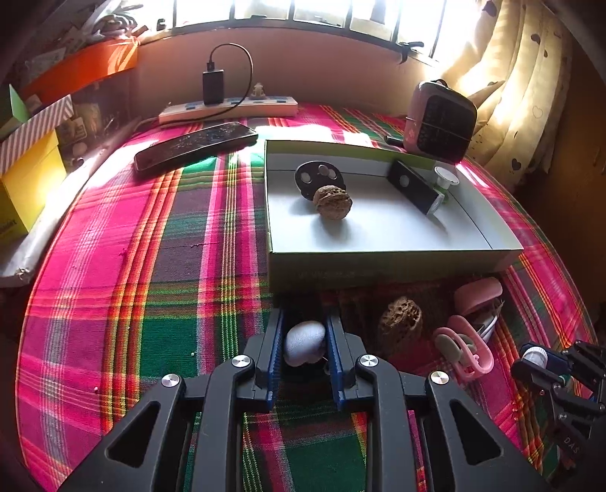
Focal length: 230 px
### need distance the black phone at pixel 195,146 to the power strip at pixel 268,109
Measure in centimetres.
18.3 centimeters

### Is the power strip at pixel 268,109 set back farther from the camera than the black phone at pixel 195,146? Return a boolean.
true

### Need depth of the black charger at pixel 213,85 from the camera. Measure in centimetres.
30.6 centimeters

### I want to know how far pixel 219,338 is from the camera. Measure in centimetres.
11.8 centimeters

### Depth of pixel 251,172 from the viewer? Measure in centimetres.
22.2 centimeters

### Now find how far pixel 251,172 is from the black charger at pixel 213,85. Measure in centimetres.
25.4 centimeters

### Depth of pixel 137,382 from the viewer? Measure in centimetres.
9.1 centimeters

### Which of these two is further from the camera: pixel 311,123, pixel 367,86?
pixel 367,86

